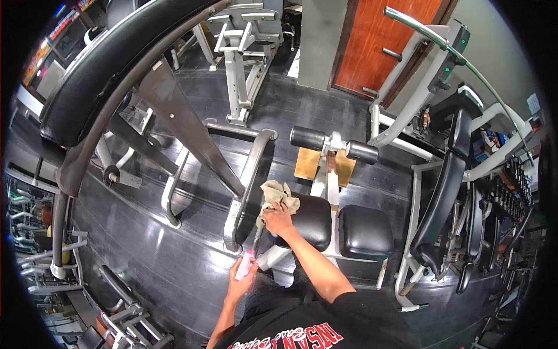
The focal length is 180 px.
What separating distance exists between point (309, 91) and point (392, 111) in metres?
0.894

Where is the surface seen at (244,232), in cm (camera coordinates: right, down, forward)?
(-29.2, 45.4, 144.1)

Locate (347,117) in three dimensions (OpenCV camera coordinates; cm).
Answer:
(65.8, -59.2, 154.7)

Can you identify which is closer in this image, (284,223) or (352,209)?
(284,223)

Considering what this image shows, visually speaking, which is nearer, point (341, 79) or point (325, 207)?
point (325, 207)

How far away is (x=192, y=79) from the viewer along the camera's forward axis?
6.136 feet

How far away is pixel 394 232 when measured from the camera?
131.1cm

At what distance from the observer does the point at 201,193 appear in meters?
1.513

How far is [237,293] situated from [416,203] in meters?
1.652

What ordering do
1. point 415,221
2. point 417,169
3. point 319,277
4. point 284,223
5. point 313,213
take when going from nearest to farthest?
1. point 319,277
2. point 284,223
3. point 313,213
4. point 415,221
5. point 417,169

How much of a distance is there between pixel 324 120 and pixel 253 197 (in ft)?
3.071

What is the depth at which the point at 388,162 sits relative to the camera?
4.640 ft

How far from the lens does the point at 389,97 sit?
144.9cm

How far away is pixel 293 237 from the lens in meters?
0.501

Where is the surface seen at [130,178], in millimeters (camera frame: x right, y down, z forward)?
(-1548, -1, 1393)

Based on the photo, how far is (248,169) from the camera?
1.310 meters

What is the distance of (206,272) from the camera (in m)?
1.311

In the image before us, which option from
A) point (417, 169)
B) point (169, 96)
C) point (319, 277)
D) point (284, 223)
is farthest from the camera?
point (417, 169)

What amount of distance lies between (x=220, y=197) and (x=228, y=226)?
391 millimetres

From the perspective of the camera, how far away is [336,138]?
1045 mm

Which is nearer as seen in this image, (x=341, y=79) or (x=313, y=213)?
(x=313, y=213)

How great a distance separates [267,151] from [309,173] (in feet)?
1.330

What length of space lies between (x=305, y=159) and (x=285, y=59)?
4.460 ft
